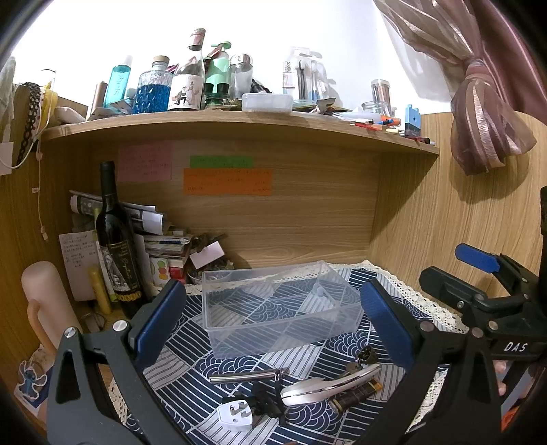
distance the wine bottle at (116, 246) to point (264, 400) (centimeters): 31.5
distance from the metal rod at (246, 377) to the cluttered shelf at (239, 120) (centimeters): 34.1
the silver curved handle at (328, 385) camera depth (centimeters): 18.9
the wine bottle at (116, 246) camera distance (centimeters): 26.8
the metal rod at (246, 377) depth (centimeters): 22.6
